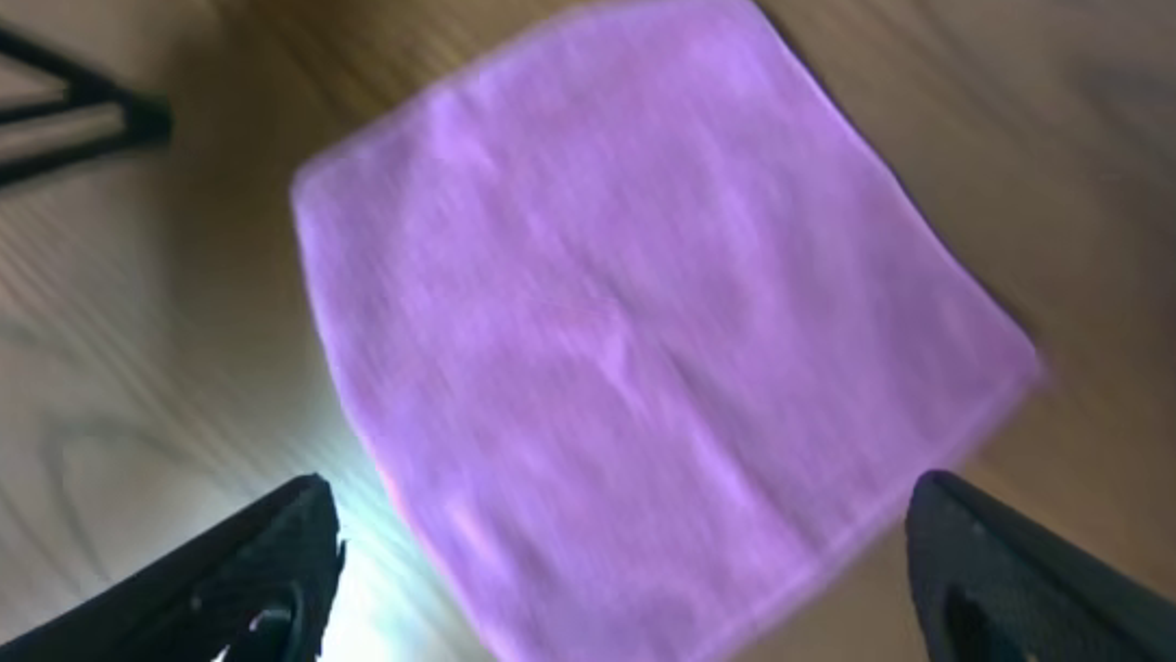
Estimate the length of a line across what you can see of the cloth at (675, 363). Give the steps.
True size ~ 31.4 cm
Opposite edges: (483, 60), (817, 586)
Apparent size = sqrt((817 - 483)**2 + (586 - 60)**2) = 623 px
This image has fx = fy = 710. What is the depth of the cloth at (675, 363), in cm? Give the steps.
Depth = focal length * true size / apparent size = 710 * 31.4 / 623 = 35.8 cm
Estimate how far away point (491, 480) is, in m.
0.344
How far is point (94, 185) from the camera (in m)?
0.373
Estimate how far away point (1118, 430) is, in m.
0.339
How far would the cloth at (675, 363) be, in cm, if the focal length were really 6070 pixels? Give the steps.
Depth = focal length * true size / apparent size = 6070 * 31.4 / 623 = 305.9 cm
